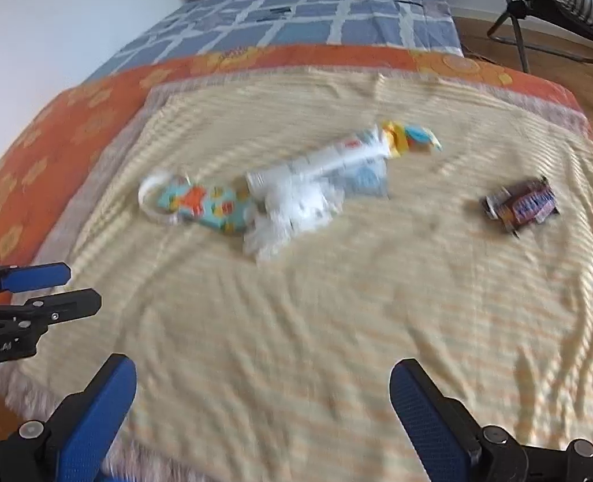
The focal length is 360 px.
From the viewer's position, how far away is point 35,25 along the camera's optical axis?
648 millimetres

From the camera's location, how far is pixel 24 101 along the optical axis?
0.692 metres

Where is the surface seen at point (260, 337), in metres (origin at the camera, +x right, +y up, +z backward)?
(-0.026, -0.071, -0.253)

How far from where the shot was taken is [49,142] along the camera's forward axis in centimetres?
58.2

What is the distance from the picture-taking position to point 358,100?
0.409 m

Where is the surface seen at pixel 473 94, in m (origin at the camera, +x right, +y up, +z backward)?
(0.229, 0.187, -0.387)

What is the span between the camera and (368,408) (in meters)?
0.213

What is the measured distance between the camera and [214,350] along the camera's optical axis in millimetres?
253

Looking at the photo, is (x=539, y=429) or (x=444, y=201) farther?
(x=444, y=201)

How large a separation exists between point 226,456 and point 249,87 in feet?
1.455

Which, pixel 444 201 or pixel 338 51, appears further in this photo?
pixel 338 51

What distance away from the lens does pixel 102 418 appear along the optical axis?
0.077 meters

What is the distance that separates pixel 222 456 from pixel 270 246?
0.561 ft

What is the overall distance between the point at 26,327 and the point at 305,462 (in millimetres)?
188

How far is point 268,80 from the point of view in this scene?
0.460m

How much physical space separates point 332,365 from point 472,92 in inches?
14.75

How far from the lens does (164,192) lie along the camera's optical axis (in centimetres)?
34.9

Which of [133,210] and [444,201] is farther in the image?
[133,210]

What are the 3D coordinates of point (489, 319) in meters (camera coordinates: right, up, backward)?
(0.147, -0.056, -0.236)

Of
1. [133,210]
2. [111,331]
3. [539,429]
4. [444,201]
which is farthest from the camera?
[133,210]

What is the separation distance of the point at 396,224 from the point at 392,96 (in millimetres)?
201

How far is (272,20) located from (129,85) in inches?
15.37

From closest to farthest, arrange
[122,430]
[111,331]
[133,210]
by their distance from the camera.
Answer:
[122,430]
[111,331]
[133,210]
